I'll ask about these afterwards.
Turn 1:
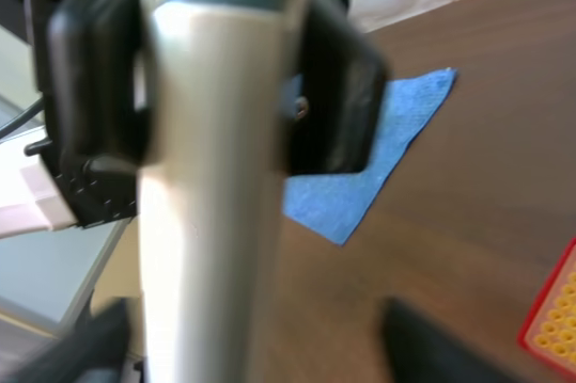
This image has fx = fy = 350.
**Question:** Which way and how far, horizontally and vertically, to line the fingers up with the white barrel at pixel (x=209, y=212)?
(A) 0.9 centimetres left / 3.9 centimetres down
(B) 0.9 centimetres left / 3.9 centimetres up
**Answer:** (B) 0.9 centimetres left / 3.9 centimetres up

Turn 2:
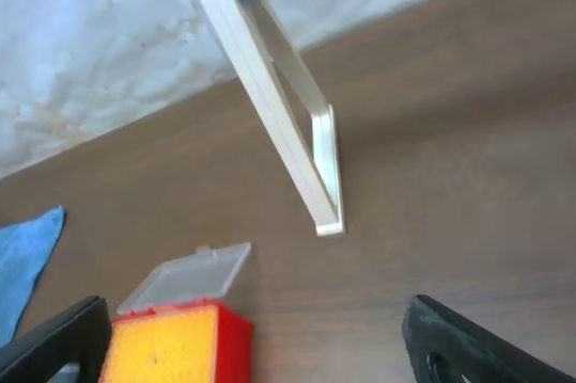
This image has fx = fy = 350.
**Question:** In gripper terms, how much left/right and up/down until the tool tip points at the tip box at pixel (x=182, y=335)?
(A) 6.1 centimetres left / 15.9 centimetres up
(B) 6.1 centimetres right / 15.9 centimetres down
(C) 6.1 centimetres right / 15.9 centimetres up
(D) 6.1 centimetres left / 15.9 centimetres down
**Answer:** (D) 6.1 centimetres left / 15.9 centimetres down

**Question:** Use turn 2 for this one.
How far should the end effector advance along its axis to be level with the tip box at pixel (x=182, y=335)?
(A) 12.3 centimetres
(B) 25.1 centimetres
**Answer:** (A) 12.3 centimetres

